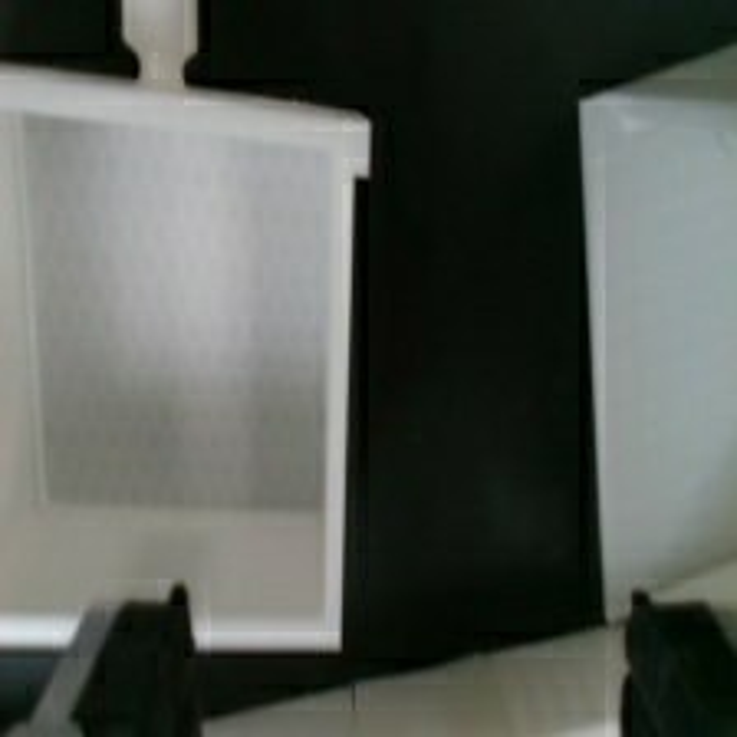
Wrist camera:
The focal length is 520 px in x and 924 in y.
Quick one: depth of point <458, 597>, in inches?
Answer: 8.0 in
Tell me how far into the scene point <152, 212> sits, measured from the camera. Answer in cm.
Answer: 16.9 cm
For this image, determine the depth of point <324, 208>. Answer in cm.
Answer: 17.5 cm
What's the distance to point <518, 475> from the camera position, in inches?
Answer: 7.7 in
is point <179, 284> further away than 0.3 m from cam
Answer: no
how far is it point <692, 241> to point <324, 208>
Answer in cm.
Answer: 13.3 cm
